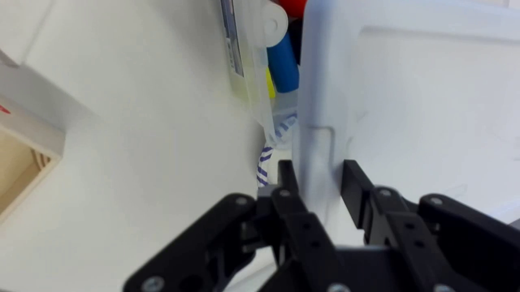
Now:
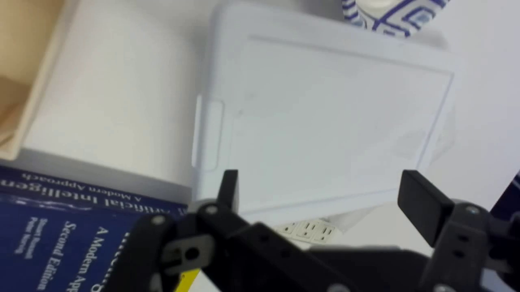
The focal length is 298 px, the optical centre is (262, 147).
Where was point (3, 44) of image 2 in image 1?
out of view
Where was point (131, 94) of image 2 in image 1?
[58, 233]
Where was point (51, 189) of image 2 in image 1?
out of view
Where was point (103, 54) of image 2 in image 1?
[43, 202]
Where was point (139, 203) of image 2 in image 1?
out of view
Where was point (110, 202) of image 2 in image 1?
out of view
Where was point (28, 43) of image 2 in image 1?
out of view
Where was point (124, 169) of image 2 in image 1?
out of view
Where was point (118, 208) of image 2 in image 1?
out of view
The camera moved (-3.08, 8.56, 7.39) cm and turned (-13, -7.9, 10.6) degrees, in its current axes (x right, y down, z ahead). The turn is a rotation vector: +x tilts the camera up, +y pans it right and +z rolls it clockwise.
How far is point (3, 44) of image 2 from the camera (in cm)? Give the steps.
Same point in image 1: out of view, so can't triangulate
Depth by eye ≈ 19.0 cm
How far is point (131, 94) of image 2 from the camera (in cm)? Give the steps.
Same point in image 1: (58, 233)
Lens distortion: small
Corrected for the turn = (58, 233) rotated by (13, 7.9, -10.6) degrees = (132, 188)
Disparity in y = 188 − 94 = 94 px
Pixels from centre = 188 − 147 = 41 px
Depth = (focal length × move down − pixels from centre × move ahead) ÷ disparity = (298 × 8.56 − 41 × 7.39) ÷ 94 = (2550.88 − 302.99) ÷ 94 = 2247.89 ÷ 94 = 23.9 cm
